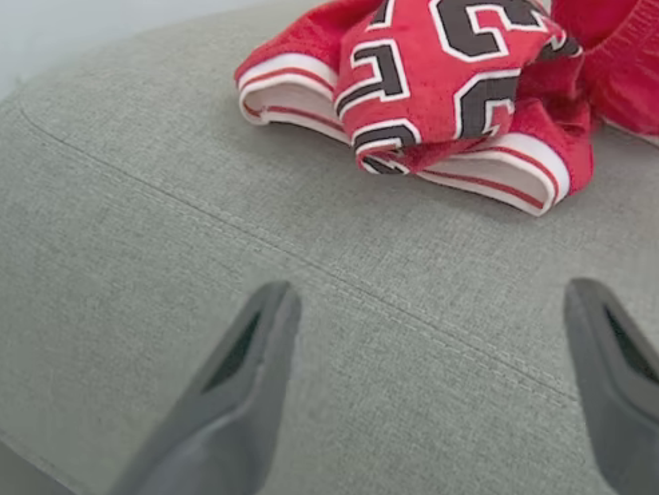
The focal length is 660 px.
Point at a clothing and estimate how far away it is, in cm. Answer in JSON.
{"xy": [423, 70], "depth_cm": 26.3}
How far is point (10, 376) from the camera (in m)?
0.371
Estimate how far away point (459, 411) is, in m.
0.268
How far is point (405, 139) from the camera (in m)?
0.261
